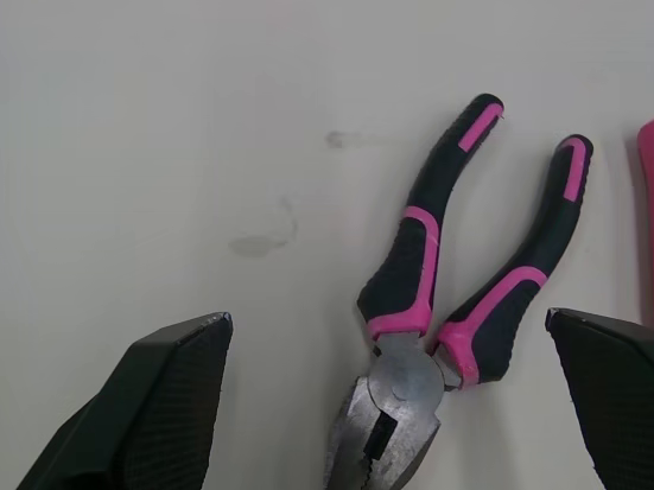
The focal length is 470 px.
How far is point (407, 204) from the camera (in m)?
0.16
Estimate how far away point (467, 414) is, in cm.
14.4
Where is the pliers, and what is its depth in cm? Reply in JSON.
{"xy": [385, 428], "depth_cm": 12.4}
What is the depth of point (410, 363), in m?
0.13
